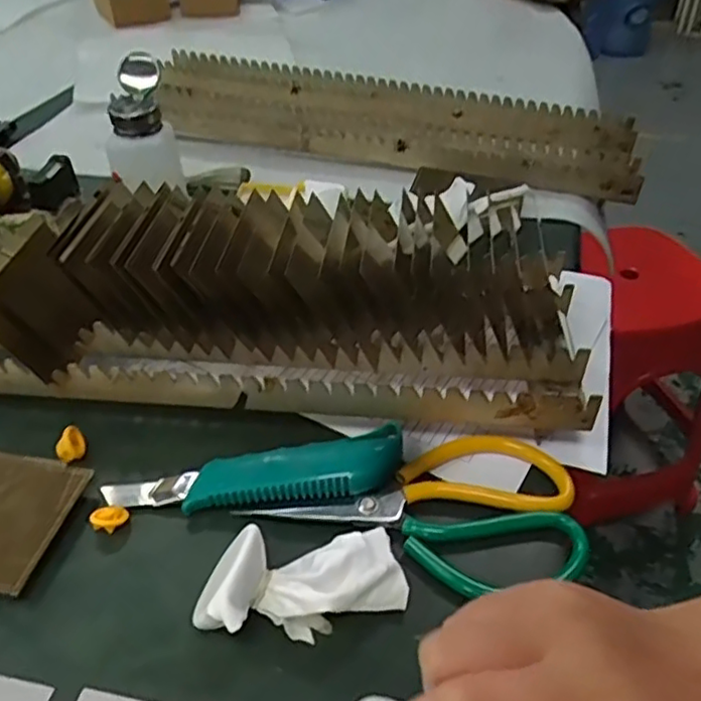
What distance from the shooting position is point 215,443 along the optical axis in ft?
1.438

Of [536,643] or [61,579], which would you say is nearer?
[536,643]

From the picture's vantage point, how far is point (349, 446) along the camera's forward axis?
1.323 feet

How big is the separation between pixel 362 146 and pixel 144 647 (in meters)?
0.502

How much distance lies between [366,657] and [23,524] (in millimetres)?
199

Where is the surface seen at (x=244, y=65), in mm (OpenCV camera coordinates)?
(-125, -336, 787)

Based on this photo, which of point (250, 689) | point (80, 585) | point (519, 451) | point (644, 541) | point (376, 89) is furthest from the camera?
point (644, 541)

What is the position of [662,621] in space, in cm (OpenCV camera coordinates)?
(10.9, 9.5, 23.3)

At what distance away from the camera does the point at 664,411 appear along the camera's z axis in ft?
4.385

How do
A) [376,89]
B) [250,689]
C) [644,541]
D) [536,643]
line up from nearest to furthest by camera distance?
[536,643] < [250,689] < [376,89] < [644,541]

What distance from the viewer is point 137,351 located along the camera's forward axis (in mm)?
443

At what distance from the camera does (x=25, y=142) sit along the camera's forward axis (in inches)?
29.82

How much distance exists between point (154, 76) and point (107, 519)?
34.3 centimetres

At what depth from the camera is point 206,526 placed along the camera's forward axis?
37.9 cm

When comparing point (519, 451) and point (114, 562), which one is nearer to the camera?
point (114, 562)

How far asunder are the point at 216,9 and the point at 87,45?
0.718ft

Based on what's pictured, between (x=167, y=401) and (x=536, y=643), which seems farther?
(x=167, y=401)

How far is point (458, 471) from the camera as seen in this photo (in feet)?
1.340

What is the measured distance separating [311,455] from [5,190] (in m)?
0.366

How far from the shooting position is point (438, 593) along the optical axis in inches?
13.61

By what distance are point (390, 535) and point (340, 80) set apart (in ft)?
1.849

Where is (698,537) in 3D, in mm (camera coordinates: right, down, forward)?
(603, 324, 1155)

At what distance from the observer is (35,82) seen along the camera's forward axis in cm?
86.7
